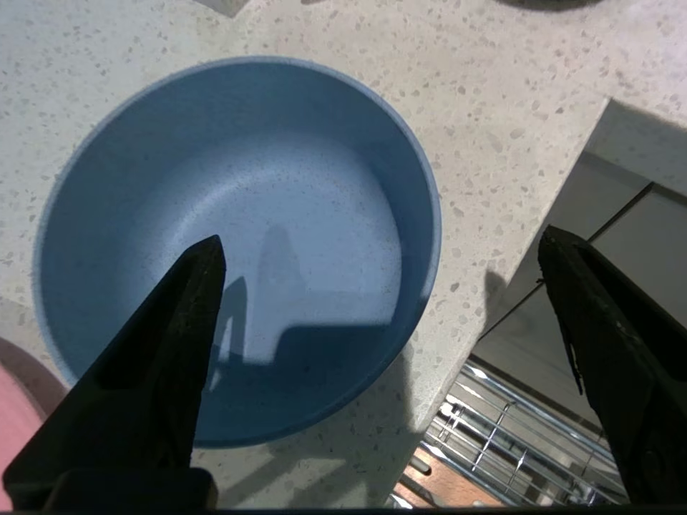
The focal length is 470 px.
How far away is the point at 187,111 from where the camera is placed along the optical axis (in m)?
0.17

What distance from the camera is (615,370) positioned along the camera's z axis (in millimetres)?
84

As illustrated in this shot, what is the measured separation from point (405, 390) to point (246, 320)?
6.9 cm

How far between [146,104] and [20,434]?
0.12 meters

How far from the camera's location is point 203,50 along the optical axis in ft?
0.78

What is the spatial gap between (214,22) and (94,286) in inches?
6.04

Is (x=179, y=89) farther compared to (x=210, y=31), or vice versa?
(x=210, y=31)

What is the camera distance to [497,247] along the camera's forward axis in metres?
0.20

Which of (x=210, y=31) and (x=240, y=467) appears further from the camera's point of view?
(x=210, y=31)

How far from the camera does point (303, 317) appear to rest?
0.609ft

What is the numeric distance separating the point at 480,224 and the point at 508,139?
0.142 feet

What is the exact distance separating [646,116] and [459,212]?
0.315 feet

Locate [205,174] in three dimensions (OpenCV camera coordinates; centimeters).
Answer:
(-5.8, -3.5, 19.3)

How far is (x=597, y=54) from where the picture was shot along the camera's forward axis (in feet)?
0.71

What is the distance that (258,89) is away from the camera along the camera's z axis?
173 mm

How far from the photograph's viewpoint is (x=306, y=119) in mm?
183

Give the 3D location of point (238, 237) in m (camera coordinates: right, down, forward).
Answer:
(-0.044, -0.009, 0.195)

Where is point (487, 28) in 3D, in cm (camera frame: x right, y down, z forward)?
(7.0, -11.1, 22.5)

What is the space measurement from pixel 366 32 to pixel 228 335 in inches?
6.32

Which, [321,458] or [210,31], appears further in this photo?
[210,31]

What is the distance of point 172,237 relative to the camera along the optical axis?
0.634ft
